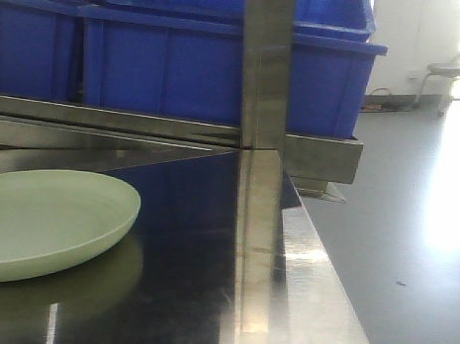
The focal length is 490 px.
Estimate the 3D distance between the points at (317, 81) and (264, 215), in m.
0.233
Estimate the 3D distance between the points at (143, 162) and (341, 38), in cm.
36.4
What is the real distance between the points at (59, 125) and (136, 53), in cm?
16.7
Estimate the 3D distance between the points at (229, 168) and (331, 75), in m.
0.218
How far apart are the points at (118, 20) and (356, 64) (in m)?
0.379
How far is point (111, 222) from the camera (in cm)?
47.5
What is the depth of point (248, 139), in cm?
73.4
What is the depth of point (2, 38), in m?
0.832
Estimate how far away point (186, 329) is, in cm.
32.2
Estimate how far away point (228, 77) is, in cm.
77.5
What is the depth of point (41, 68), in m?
0.852
